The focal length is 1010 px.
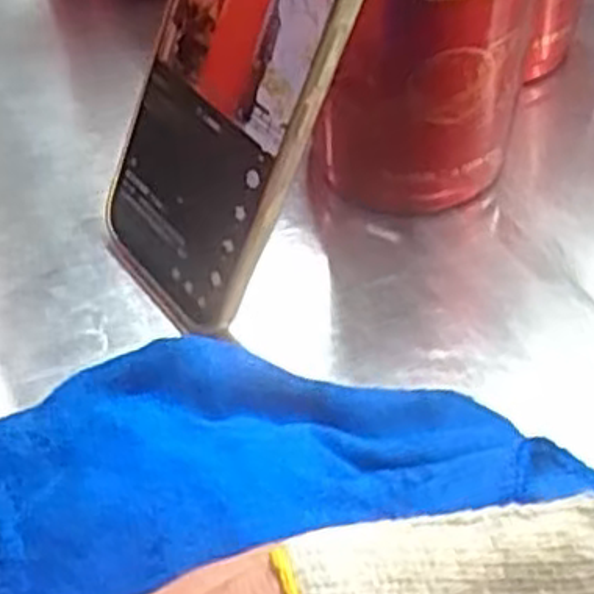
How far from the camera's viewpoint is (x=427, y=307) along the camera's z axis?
360 millimetres

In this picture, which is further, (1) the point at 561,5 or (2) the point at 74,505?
(1) the point at 561,5

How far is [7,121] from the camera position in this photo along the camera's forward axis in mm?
445

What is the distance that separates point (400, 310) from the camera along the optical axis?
1.179 ft

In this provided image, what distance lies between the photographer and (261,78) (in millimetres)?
311

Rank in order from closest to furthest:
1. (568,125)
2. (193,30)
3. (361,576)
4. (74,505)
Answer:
(361,576) < (74,505) < (193,30) < (568,125)

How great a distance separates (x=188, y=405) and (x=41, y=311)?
8.6cm

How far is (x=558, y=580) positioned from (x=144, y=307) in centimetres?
22.6

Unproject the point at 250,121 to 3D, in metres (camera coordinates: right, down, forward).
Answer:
(-0.015, -0.056, 0.317)

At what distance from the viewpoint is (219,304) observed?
0.345 metres

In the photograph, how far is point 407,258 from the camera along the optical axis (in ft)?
1.238

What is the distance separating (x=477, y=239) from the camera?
38.0cm

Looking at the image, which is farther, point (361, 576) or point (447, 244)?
point (447, 244)

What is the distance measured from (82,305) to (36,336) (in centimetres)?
2.0

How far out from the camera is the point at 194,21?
33.5 centimetres

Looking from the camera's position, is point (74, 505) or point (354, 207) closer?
point (74, 505)

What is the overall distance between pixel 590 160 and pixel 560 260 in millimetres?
55

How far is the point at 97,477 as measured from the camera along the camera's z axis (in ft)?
0.921

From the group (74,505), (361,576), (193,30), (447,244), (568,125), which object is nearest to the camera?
(361,576)

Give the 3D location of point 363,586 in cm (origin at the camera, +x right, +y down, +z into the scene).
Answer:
(1.0, 4.4, 16.1)

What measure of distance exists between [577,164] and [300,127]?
145 millimetres

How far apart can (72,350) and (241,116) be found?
0.106 meters

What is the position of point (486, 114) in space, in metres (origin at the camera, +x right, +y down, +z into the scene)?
(0.066, -0.064, 0.355)
